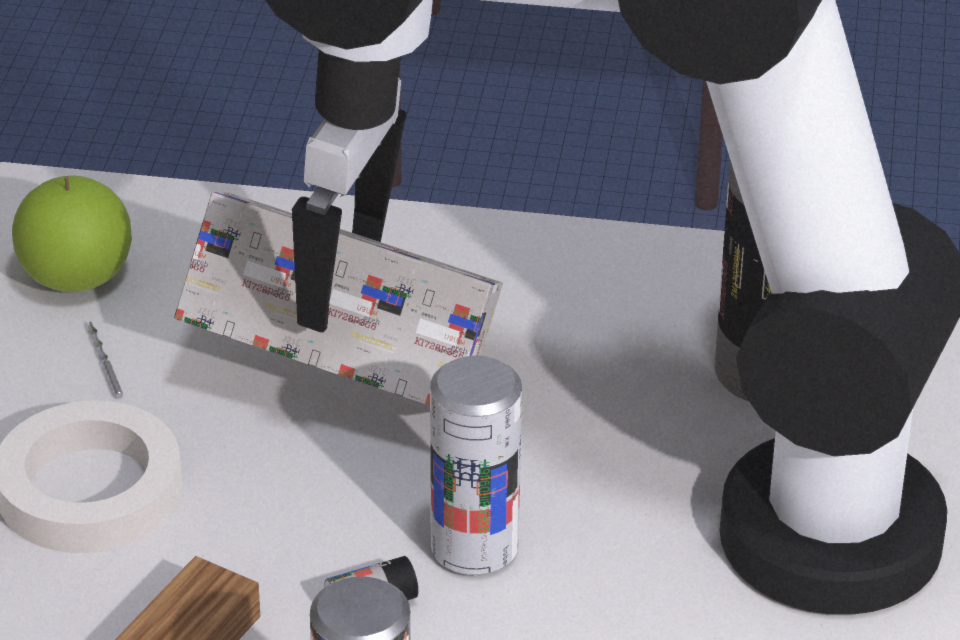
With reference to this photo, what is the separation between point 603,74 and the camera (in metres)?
3.67

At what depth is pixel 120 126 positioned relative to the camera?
3578 mm

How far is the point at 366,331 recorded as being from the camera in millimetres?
1804

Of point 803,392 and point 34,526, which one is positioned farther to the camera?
point 34,526

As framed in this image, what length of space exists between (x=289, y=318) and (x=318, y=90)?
0.18 metres

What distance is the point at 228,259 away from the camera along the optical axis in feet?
5.98

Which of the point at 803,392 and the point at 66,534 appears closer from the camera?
the point at 803,392

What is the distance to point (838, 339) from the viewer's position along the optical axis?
1600 millimetres

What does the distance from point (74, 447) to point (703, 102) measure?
165.5 cm

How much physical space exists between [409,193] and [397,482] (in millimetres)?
1687

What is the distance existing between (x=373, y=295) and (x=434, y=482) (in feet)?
0.49

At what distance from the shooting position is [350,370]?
1.81 m

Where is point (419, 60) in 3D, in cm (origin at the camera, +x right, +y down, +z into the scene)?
(-7.7, -33.0, 369.6)

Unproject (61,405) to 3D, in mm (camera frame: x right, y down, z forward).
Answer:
(-263, 54, 1825)

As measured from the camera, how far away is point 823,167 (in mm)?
1568

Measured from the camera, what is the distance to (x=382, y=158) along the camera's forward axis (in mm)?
1796

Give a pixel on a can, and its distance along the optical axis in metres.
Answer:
(475, 464), 1.681 metres

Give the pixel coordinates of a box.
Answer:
(369,304)

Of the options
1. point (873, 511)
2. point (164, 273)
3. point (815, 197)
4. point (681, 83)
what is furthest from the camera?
point (681, 83)
